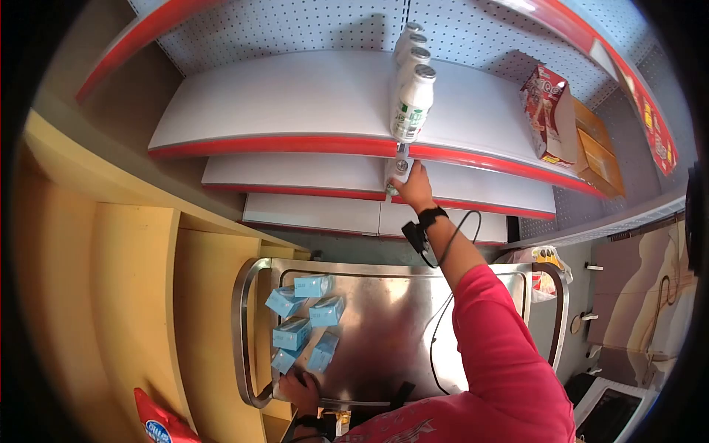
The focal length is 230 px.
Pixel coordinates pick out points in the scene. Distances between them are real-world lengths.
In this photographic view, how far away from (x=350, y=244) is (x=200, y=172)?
80.7 cm

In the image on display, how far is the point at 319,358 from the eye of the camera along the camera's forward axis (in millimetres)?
356

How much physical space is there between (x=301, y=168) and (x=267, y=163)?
0.120 metres

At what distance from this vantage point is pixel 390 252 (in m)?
1.211

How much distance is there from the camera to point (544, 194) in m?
0.664

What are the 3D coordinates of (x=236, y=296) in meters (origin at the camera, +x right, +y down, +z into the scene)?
(-0.231, 0.149, 0.365)

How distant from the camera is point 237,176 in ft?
2.282

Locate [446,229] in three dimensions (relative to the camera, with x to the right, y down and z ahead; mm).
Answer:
(151, 21, 376)

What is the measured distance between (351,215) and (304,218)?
227 mm

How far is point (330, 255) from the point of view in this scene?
1184mm

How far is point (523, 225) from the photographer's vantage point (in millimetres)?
1022

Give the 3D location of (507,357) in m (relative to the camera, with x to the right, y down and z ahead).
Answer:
(0.151, 0.142, 0.161)

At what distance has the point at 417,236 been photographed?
439mm

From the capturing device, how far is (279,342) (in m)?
0.365

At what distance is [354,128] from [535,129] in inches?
16.34

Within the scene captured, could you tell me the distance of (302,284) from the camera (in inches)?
15.34
